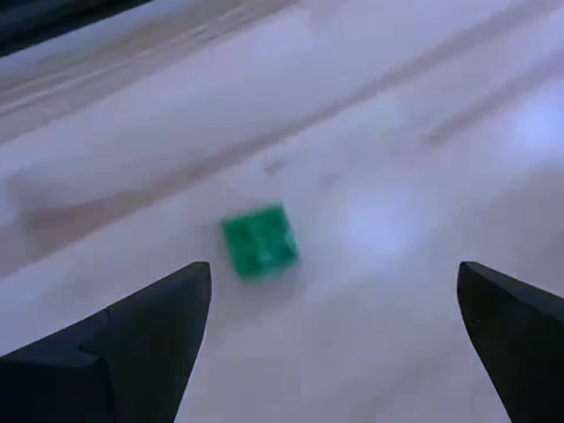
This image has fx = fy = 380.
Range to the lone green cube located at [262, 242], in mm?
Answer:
195
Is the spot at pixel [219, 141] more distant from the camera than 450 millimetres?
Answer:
no
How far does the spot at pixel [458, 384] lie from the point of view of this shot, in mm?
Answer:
231
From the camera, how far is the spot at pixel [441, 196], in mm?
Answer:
236
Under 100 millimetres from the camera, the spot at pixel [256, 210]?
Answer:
no
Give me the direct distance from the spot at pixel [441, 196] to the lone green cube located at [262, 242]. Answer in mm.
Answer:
121
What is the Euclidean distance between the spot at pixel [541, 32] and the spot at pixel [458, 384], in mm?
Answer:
247
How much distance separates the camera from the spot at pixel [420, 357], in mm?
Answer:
228
